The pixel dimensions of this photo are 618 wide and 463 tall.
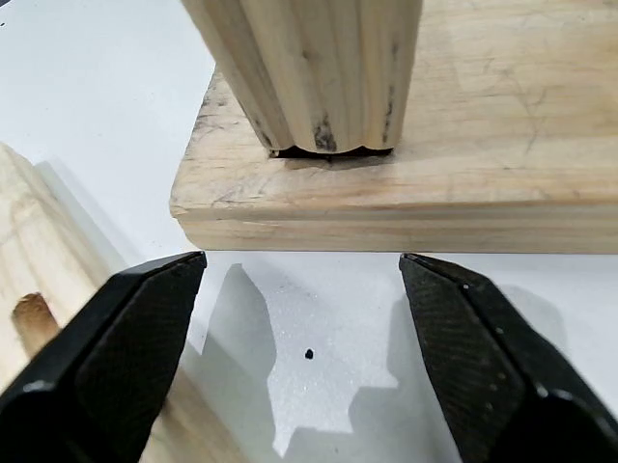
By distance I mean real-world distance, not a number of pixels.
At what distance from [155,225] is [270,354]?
0.075 meters

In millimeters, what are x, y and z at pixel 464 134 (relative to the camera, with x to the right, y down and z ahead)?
(48, -34, 89)

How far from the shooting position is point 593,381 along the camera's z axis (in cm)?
8.0

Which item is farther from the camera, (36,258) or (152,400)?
(36,258)

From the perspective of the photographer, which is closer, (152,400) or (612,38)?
(152,400)

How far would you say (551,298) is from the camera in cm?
9.2

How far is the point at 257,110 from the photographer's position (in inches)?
3.02

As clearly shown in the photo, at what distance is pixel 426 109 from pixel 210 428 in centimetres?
11.7

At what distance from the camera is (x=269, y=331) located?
0.098 m

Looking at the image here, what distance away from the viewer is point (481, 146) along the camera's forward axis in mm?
86

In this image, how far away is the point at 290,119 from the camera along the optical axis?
0.255 ft

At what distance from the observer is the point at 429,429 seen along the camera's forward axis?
0.080 meters

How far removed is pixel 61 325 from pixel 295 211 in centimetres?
7.4

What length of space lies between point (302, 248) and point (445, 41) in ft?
0.312

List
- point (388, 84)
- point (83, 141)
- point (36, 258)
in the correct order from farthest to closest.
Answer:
point (83, 141), point (36, 258), point (388, 84)

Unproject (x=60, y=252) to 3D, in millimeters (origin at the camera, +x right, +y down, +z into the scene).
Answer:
(-81, 2, 96)

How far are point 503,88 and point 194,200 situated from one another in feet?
0.351

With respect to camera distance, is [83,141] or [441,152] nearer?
[441,152]

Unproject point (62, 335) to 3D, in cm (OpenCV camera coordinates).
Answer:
(-4.5, 1.6, 5.4)

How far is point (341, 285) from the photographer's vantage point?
102 millimetres

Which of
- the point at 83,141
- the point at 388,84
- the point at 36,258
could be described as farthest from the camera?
the point at 83,141

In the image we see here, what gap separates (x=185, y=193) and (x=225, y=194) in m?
0.014

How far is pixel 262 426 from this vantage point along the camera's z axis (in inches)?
3.36
